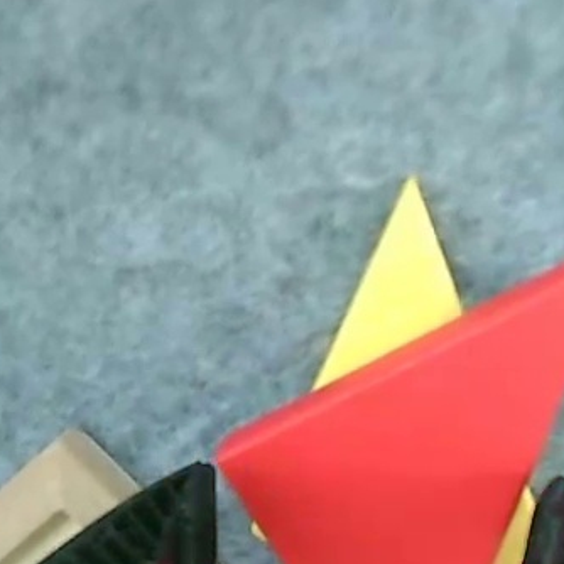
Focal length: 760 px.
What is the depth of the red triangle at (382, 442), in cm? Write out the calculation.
Real size ≈ 3.8 cm
Edges: (291, 404), (515, 498)
Size in pixels = sqrt((515 - 291)^2 + (498 - 404)^2) = 243 px
Depth = focal length * real size / size in pixels = 760 * 3.8 / 243 = 11.9 cm
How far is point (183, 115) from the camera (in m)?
0.12
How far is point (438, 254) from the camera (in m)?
0.12
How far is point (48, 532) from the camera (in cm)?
14.9
